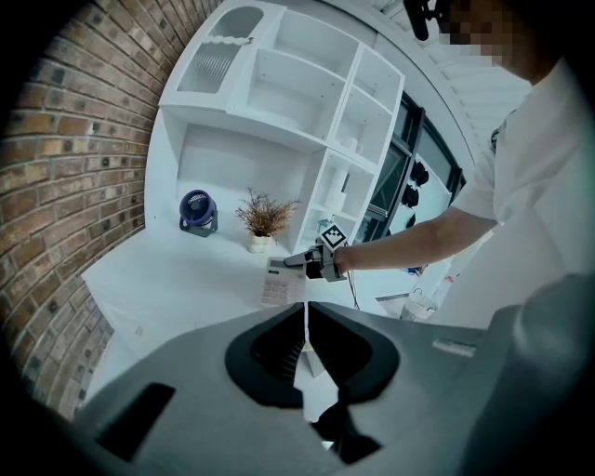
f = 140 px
What distance is the calculator from the camera at? If it isn't there, say missing.
0.377m

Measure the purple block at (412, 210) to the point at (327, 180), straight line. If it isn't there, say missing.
missing

